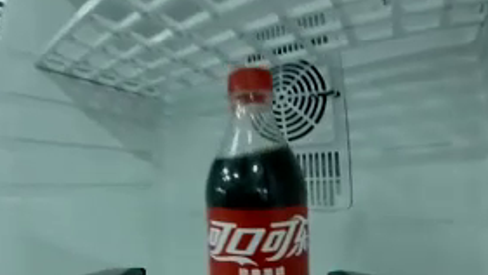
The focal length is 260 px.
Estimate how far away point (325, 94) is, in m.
0.22
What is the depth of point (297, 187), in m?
0.14
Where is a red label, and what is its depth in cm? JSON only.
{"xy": [256, 249], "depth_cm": 13.1}
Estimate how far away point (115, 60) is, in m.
0.22
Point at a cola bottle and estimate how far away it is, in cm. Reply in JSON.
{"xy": [256, 194], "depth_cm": 13.6}
